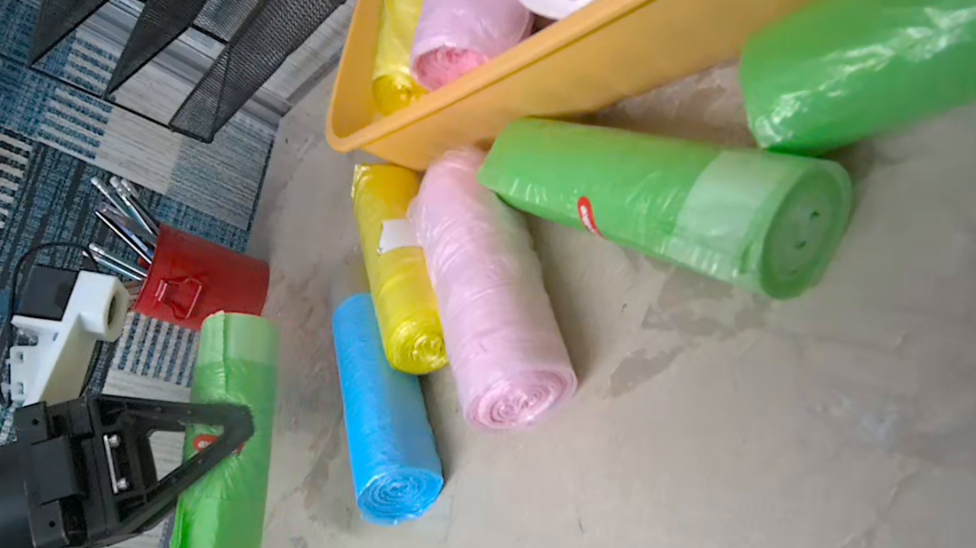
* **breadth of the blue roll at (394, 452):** 4 centimeters
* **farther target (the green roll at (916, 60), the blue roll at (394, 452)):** the blue roll
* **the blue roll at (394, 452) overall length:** 13 centimeters
